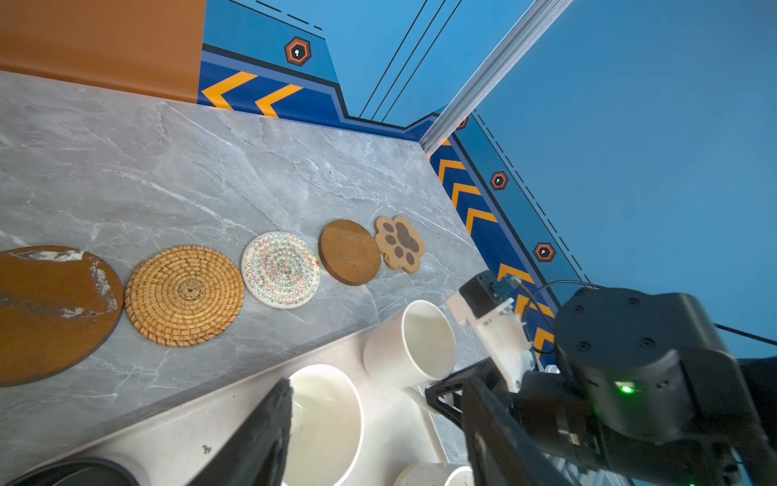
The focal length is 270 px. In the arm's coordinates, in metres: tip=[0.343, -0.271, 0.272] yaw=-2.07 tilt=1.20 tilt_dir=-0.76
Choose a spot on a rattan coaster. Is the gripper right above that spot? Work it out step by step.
Rattan coaster: at (184, 292)
Spot straight below the gripper: (230, 440)
Gap right in the picture ≈ -0.084 m
Gap up in the picture ≈ 0.121 m
Picture right, in the arm's axes = (cos(yaw), sin(yaw)) = (cos(-2.07), sin(-2.07)) = (-0.479, -0.878)
Picture up, in the arm's axes = (-sin(yaw), cos(yaw)) = (0.878, -0.479)
Move = gap right * picture right + gap up * picture up = -0.084 * (-0.479, -0.878) + 0.121 * (0.878, -0.479) = (0.146, 0.016) m
Goal = tip + move = (0.343, -0.271) + (0.146, 0.016) = (0.489, -0.255) m
Distance to move = sqrt(0.146^2 + 0.016^2) = 0.147 m
Lined up (within 0.02 m)? 0.147 >= 0.02, so no
